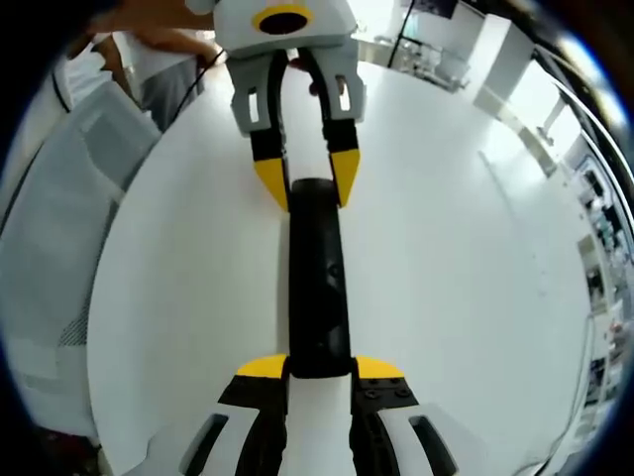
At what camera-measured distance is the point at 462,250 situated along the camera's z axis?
7.32 inches

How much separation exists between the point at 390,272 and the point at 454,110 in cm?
54.8

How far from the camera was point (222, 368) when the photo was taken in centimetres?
12.3

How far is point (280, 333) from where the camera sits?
13.9 cm

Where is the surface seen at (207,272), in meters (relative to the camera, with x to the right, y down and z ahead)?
(-0.088, 0.014, 0.150)

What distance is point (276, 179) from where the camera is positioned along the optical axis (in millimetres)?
144

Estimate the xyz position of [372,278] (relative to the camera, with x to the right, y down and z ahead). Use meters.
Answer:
(0.043, 0.019, 0.163)

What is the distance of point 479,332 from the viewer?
0.495 ft

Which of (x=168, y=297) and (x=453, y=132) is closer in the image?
(x=168, y=297)

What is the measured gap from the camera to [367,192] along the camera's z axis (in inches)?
7.80

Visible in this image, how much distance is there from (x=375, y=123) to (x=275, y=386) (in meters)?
0.33

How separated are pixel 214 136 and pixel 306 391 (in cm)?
29.4

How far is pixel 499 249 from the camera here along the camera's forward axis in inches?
7.72

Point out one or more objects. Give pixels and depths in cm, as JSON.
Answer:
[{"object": "tabletop", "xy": [466, 278], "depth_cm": 17.3}, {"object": "remote", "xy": [318, 288], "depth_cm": 12.6}]

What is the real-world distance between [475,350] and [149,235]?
334mm

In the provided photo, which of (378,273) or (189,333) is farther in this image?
(378,273)

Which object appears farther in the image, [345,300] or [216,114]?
[216,114]

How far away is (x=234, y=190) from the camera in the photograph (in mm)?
183
